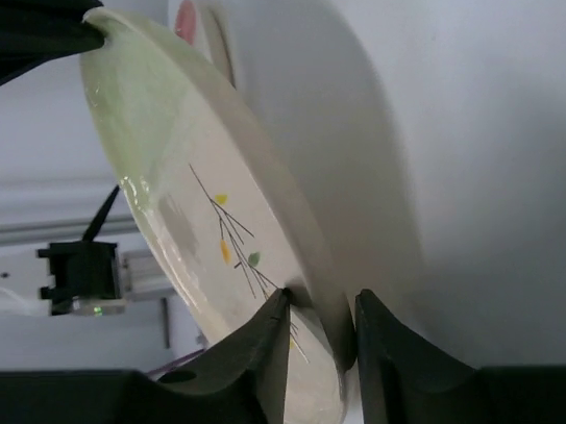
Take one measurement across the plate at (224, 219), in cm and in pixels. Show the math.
Real size ≈ 17.7 cm
Edges: (97, 8), (343, 415)
Apparent size = √((343 - 97)² + (415 - 8)²) = 476 px
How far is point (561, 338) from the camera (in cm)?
9.2
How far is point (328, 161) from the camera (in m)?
0.180
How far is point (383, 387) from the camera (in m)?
0.071
